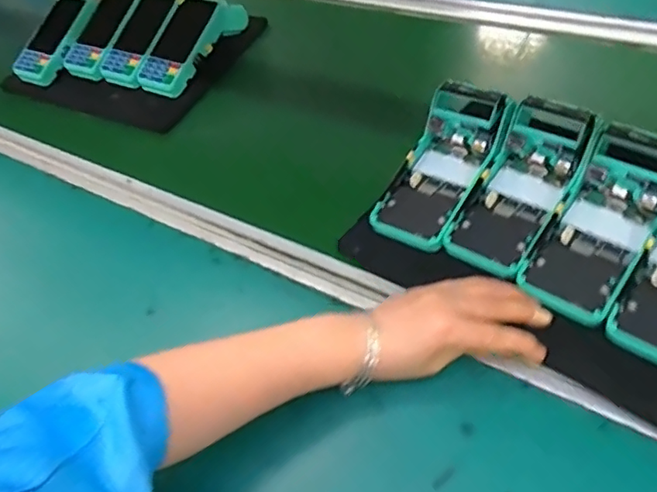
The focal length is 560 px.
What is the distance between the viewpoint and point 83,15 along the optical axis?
83.0 centimetres

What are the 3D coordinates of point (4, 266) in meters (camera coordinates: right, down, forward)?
(-0.428, 0.027, 0.750)

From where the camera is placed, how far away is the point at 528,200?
522 mm

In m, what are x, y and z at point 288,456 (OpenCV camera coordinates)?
(-0.030, 0.160, 0.428)

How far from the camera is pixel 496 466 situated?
0.410m

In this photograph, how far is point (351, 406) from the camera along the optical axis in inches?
17.29

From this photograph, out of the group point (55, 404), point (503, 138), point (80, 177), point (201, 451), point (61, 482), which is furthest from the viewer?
point (80, 177)

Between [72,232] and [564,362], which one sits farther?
[72,232]

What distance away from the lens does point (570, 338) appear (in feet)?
1.438

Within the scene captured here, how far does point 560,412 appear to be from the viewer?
1.369 feet

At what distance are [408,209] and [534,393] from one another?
20.5 centimetres

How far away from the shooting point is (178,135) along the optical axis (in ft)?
2.384

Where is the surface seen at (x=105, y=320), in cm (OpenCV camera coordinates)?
(-31.1, 10.4, 79.3)

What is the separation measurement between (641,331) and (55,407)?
0.410 metres

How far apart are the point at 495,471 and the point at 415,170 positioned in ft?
0.949

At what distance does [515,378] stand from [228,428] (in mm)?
222

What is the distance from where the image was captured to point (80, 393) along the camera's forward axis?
0.368 m

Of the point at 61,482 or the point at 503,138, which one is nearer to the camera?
the point at 61,482

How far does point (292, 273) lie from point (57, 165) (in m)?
0.326

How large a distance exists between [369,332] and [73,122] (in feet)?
1.780

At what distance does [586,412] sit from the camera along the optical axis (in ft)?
1.354

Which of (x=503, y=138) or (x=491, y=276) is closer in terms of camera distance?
(x=491, y=276)

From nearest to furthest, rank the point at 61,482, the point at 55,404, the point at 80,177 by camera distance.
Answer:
1. the point at 61,482
2. the point at 55,404
3. the point at 80,177
